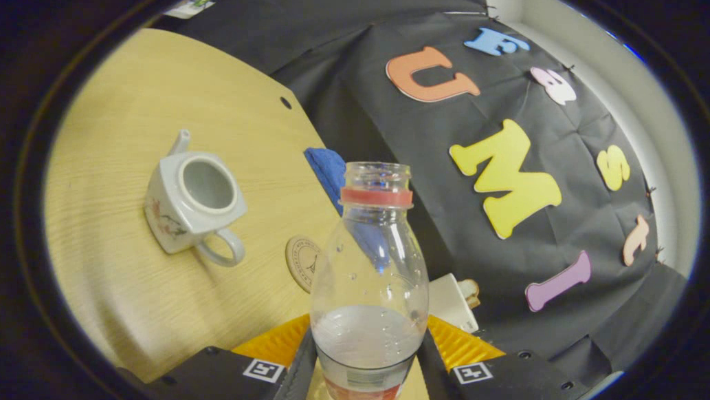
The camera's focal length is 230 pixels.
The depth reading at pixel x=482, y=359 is 0.059 m.
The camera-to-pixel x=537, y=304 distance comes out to 0.471 m.
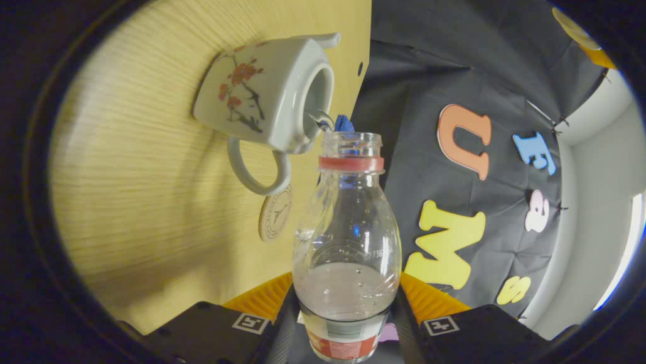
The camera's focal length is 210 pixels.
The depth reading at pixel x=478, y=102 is 0.717 m.
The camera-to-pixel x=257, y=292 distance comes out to 0.097 m.
